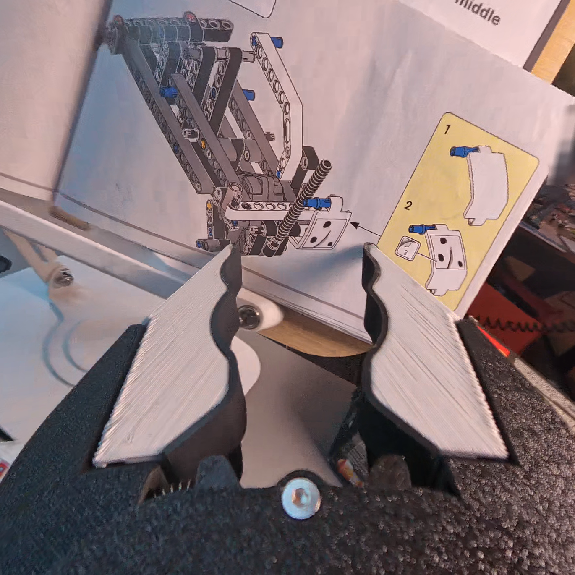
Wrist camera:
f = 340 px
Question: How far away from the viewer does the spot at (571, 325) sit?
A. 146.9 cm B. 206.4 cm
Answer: A

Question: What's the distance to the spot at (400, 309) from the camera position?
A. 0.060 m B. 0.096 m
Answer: B

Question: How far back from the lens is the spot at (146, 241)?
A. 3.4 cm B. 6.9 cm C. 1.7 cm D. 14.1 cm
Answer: D

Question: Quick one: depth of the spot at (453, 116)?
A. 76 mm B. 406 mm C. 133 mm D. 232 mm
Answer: C

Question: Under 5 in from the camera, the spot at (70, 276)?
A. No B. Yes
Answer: A

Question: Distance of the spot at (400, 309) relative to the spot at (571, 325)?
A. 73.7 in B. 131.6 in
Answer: A

